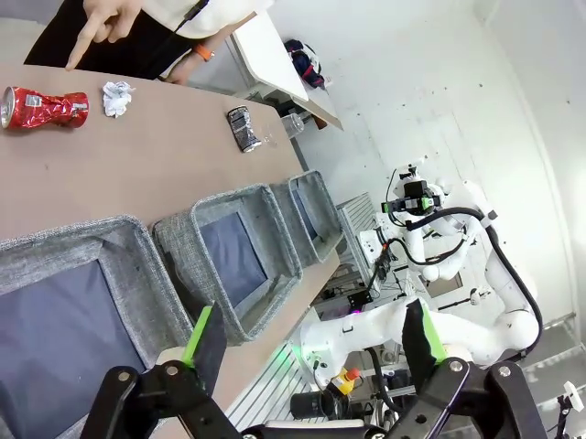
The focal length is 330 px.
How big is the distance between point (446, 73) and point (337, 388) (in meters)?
3.393

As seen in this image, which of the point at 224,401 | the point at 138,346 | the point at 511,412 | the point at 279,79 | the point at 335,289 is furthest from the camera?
the point at 335,289

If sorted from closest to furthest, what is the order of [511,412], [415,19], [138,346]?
1. [511,412]
2. [138,346]
3. [415,19]

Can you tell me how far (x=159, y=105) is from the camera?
578mm

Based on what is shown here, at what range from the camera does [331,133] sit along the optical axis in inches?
147.74

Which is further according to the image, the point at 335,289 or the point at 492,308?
the point at 492,308

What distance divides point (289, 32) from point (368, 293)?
254.7 cm

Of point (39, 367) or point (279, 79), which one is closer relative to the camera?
point (39, 367)

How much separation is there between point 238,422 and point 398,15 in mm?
3795

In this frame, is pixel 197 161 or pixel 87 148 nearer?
pixel 87 148

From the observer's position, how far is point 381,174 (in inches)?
141.89

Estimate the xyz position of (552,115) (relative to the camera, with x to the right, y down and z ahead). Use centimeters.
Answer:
(236.9, -101.0, 228.8)

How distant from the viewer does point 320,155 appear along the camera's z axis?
3.862 metres

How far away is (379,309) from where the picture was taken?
94.1 cm

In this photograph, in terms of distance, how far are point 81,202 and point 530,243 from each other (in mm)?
3894

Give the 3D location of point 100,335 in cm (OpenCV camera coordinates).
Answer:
(-23.3, 13.1, 33.2)

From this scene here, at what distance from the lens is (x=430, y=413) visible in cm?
7.3

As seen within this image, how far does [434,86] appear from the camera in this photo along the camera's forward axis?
3.196 m

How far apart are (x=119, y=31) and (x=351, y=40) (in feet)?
11.514

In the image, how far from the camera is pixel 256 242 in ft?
2.316

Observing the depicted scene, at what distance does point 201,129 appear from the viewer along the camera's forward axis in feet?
2.237

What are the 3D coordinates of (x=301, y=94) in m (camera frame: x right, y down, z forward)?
(0.028, -0.648, 1.565)

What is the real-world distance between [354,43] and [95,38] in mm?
3587
